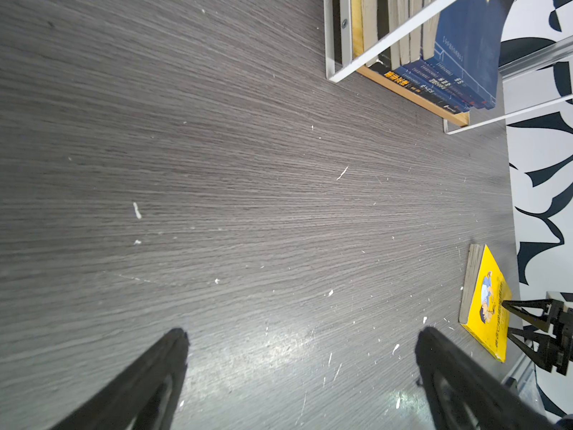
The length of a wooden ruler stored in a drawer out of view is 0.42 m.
Query: Give me the range from the camera to the spot at pixel 190,216. (Unit: meters)
Result: 0.170 m.
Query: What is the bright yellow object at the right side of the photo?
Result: A book
Query: Pick the nearer of the spot at pixel 71,238 and the yellow book at pixel 487,309.
Result: The spot at pixel 71,238.
Query: Could you tell me how far apart the spot at pixel 312,131 and the yellow book at pixel 487,309 really are? (Unit: meters)
Result: 0.476 m.
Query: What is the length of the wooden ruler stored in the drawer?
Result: The wooden ruler is 0.42 m long.
Query: From this vantage point, how far off is the spot at pixel 490,166? (Unit: meters)
Result: 0.538 m.
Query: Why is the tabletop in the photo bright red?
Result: The tabletop is not bright red; it is a greyish brown with a wood-grain pattern.
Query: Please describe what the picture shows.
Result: A greyish wood-grain surface is seen from above, with books in a white-framed holder at the top, a yellow book beside a dark gripper at the right, and a black-and-white patterned backdrop.
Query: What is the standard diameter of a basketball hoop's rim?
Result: About 46 centimetres (18 inches)
